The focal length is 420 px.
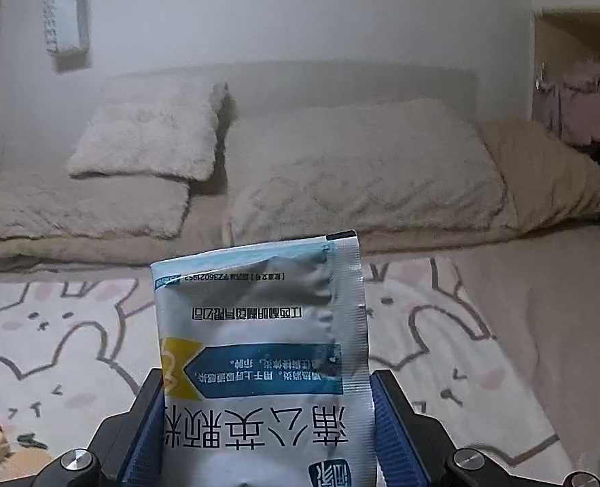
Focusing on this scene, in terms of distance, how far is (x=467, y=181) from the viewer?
927 millimetres

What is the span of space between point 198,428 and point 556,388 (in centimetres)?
58.9

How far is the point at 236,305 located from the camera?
118 mm

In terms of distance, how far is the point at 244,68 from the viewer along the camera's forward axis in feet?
3.840

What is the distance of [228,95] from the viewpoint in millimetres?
1201

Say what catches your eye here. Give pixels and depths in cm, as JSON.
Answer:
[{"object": "silver-blue sachet", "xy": [262, 403], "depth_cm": 10.3}]

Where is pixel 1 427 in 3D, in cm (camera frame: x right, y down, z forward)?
(-43.3, 26.3, 45.4)

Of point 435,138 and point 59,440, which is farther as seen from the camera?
point 435,138

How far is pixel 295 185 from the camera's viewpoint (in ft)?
3.029

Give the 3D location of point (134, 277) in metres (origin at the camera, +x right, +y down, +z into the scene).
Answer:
(-0.351, 0.069, 0.842)

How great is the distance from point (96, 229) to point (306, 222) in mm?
479

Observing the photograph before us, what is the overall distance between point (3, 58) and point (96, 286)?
93.8cm

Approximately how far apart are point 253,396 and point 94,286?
0.822 m

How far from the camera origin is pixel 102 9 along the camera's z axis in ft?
3.391

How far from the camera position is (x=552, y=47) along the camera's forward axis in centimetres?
115.0

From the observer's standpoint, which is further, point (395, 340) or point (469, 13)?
point (469, 13)

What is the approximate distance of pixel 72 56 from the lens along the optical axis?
1084 millimetres

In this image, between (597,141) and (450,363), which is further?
(597,141)
